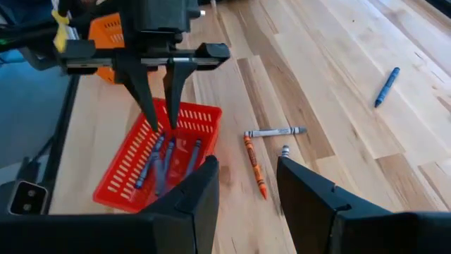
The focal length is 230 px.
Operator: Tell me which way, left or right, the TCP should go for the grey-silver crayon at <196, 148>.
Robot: Left
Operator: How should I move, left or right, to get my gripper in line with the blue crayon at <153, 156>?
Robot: Left
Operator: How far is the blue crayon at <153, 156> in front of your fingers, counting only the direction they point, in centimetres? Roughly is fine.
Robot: 20 cm
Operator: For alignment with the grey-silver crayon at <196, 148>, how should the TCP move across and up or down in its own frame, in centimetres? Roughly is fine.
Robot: Left: 6 cm, down: 9 cm
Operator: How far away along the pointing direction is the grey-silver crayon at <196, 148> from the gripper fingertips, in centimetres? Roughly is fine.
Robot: 21 cm
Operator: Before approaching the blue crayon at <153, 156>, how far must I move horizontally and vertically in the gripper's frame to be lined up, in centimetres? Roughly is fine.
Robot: Left: 12 cm, down: 10 cm
